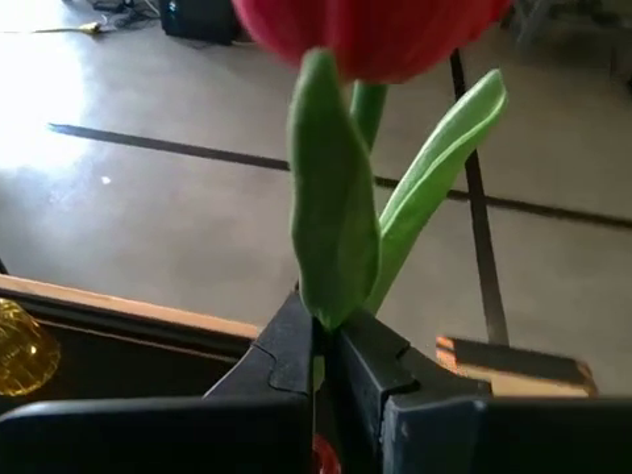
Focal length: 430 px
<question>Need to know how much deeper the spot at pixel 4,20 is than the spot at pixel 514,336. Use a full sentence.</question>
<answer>Relative to the spot at pixel 514,336, the spot at pixel 4,20 is further back by 1.06 metres.</answer>
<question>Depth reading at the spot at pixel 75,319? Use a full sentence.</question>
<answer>The camera is separated from the spot at pixel 75,319 by 0.44 metres.</answer>
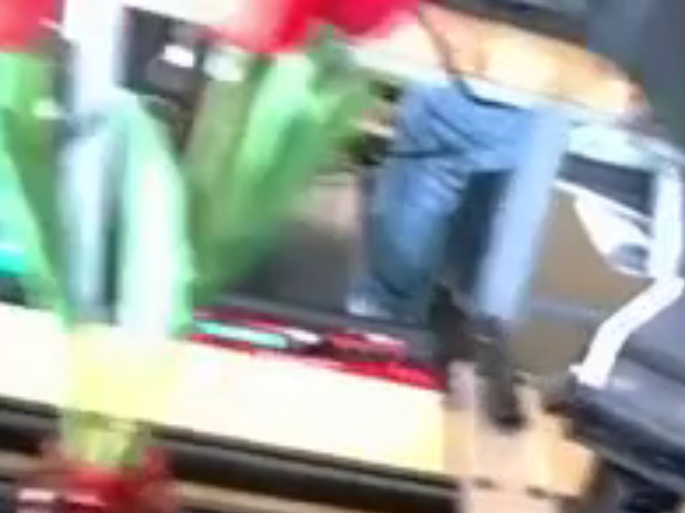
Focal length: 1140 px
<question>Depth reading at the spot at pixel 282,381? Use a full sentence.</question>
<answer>The camera is separated from the spot at pixel 282,381 by 0.70 metres.</answer>
